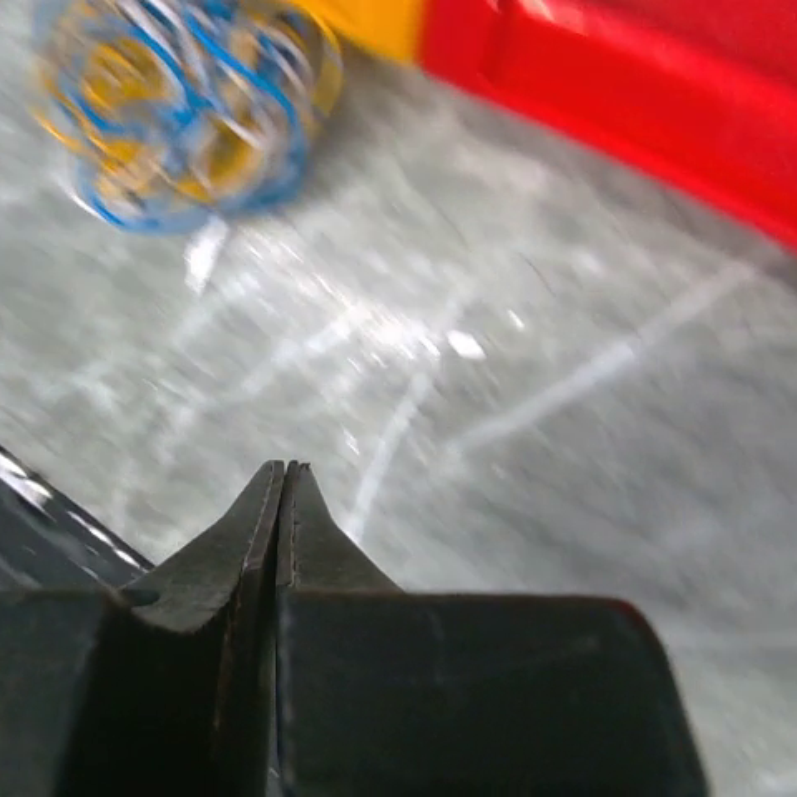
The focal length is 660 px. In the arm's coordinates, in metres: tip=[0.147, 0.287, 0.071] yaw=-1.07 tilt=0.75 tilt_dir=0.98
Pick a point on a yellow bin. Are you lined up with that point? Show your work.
Yellow bin: pixel (369, 32)
Spot straight below the gripper: (371, 414)
Gap right in the image: about 0.010 m
Gap up in the image: about 0.098 m
Image right, in the arm's axes = (cos(yaw), sin(yaw)) = (cos(-1.07), sin(-1.07)) = (0.480, -0.877)
Image up, in the arm's axes = (-sin(yaw), cos(yaw)) = (0.877, 0.480)
Move = gap right * image right + gap up * image up = 0.010 * (0.480, -0.877) + 0.098 * (0.877, 0.480) = (0.091, 0.038) m
Goal = tip + move = (0.147, 0.287) + (0.091, 0.038) = (0.238, 0.325) m
Distance to move = sqrt(0.091^2 + 0.038^2) = 0.099 m
Lined up (within 0.02 m)? 0.099 >= 0.02, so no
